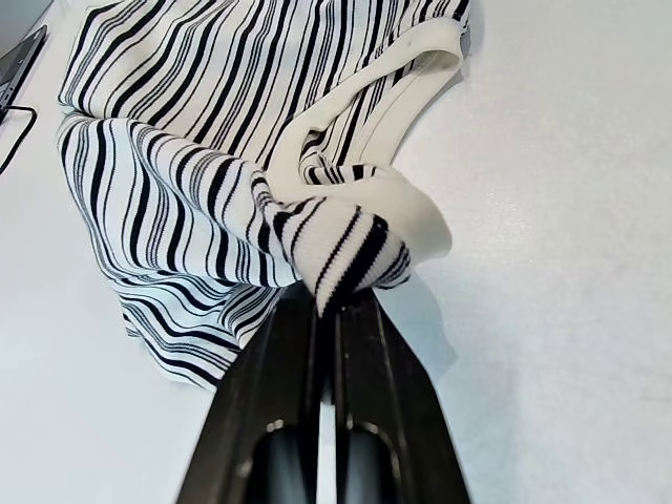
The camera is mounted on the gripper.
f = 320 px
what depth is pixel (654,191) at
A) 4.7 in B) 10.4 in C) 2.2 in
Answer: A
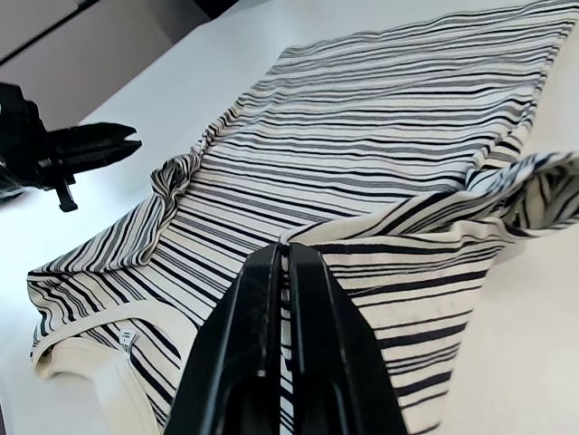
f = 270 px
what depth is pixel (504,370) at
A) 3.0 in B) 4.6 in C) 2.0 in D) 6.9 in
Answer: B
